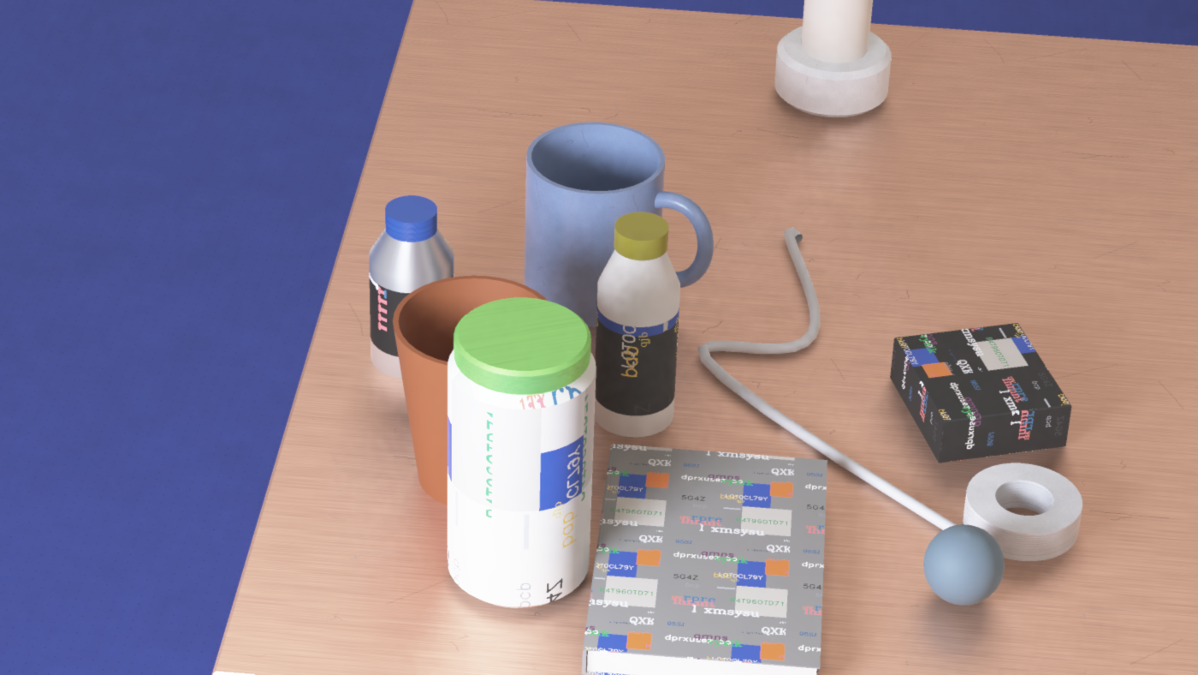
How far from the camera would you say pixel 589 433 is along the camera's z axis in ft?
5.006

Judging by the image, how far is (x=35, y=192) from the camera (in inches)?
126.86

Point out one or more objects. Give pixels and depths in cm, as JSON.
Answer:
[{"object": "mug", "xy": [589, 218], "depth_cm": 174.4}]

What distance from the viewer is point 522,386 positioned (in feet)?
4.867

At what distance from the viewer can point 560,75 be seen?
6.687ft

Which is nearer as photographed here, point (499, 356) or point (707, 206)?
point (499, 356)

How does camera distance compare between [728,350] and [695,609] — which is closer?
[695,609]

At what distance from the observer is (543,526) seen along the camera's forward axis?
153.3cm

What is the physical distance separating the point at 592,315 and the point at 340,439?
0.187 m

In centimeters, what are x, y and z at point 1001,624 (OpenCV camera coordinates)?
(21.3, 15.1, 156.9)

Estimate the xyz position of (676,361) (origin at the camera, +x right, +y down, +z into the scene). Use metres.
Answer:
(0.044, 0.014, 1.692)

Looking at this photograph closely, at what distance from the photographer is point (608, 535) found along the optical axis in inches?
62.72

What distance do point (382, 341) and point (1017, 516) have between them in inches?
15.11

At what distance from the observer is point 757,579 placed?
61.67 inches

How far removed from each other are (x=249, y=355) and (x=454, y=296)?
1.369m

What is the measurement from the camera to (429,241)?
5.576 feet

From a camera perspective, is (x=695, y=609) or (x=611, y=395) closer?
(x=695, y=609)

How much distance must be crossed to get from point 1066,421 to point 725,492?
210mm
